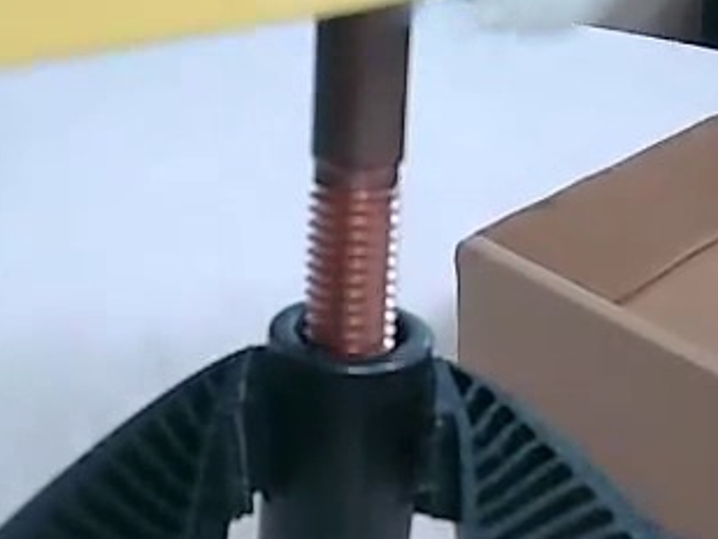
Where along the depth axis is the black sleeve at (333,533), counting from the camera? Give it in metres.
About 0.13 m.
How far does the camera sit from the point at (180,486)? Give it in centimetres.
10 cm, roughly.
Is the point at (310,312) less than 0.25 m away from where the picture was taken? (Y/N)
Y.
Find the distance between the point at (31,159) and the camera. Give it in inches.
Around 15 in.
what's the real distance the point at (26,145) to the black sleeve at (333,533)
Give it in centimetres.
My estimate is 29 cm.
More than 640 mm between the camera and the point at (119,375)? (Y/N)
N.
